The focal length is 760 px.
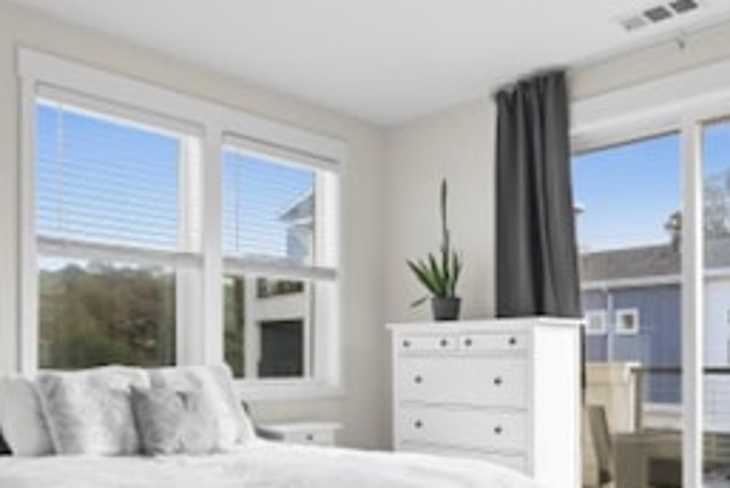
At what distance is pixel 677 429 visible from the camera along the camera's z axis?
3769 millimetres

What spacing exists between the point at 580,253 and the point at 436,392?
1.14 m

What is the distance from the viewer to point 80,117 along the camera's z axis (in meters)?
3.82

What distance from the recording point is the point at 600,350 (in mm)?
4197

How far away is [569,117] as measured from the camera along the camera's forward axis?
13.9 ft

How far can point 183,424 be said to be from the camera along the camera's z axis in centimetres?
313

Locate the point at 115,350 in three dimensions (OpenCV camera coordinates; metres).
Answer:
(-1.26, 0.56, 3.79)

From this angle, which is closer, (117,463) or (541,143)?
(117,463)

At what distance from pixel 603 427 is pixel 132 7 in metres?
3.22

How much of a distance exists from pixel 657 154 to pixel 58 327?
3179 mm

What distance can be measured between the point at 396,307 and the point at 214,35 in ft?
6.66

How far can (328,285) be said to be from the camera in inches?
190

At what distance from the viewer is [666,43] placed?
3.89 meters

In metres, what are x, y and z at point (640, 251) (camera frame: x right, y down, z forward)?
(1.50, 0.06, 4.10)

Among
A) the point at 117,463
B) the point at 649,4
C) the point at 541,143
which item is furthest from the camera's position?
the point at 541,143

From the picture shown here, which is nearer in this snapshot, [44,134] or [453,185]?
[44,134]

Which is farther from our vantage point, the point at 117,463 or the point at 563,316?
the point at 563,316

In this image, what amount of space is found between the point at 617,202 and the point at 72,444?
3.05 meters

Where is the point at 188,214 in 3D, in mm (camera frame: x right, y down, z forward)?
(-945, -129, 4167)

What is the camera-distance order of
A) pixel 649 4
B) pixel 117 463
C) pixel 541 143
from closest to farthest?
pixel 117 463
pixel 649 4
pixel 541 143

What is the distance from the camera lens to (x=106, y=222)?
12.6ft

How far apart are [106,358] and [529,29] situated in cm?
262

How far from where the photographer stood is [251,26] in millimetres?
3783
